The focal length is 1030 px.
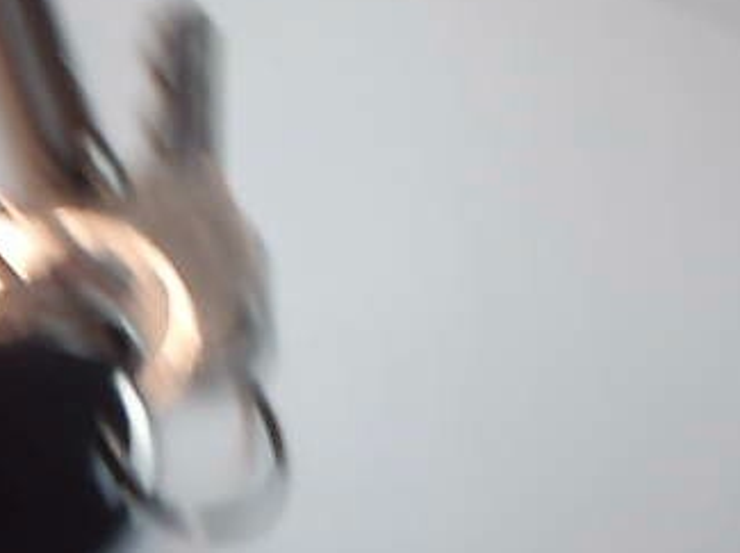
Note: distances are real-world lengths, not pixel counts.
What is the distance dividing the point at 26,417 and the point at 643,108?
11.2 cm

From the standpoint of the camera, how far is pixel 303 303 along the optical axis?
0.120 m

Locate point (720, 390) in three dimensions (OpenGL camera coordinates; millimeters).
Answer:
(54, -18, -159)

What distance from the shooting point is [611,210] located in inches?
6.16

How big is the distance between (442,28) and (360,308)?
0.046m

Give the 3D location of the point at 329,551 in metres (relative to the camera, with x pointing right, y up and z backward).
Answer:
(-0.004, -0.030, -0.114)

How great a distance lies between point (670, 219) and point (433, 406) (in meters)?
0.060

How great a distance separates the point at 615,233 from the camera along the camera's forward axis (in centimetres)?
15.6

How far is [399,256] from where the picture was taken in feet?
0.429

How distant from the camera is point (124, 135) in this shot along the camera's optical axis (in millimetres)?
113

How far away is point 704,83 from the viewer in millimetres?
180

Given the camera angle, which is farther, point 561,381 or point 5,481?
point 561,381

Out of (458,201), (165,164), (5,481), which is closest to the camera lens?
(5,481)

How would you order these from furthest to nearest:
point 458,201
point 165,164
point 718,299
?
point 718,299 → point 458,201 → point 165,164

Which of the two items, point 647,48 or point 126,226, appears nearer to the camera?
point 126,226

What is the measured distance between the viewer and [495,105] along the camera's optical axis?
0.148 metres

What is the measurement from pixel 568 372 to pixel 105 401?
6.6 cm

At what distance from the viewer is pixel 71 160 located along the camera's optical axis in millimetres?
109

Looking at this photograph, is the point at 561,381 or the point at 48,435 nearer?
the point at 48,435

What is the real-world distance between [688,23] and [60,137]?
0.120 meters

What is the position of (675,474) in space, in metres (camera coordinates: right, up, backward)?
(0.044, -0.028, -0.148)

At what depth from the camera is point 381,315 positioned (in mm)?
127

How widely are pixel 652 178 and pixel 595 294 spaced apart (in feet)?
0.088
